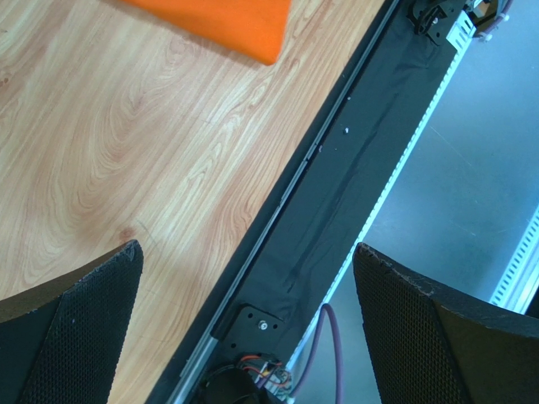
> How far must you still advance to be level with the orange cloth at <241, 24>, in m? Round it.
0.30 meters
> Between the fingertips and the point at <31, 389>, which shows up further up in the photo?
the fingertips
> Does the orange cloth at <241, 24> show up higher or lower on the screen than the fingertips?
higher
